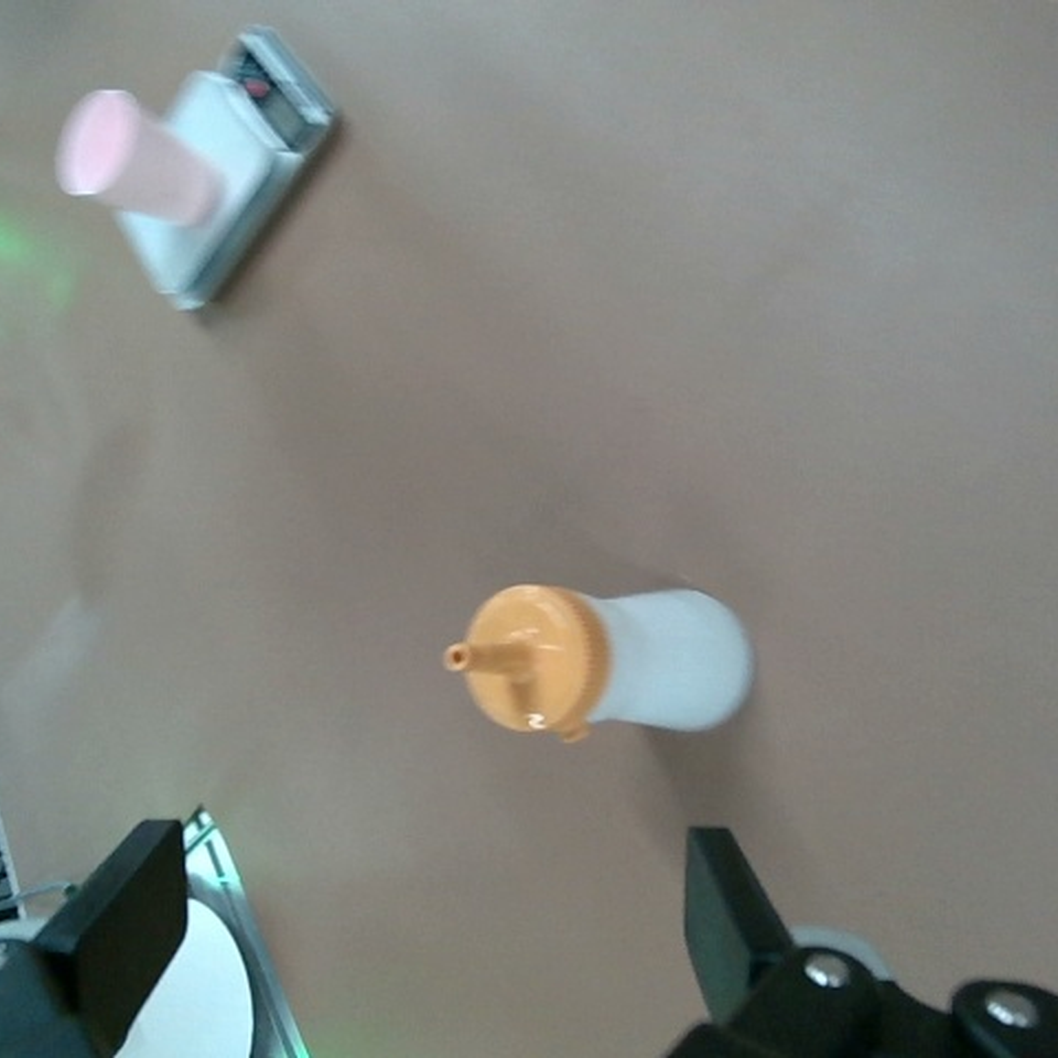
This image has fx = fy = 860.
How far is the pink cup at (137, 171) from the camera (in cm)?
60.3
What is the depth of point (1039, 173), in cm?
37.6
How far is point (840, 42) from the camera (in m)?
0.434
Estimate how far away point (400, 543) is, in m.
0.556
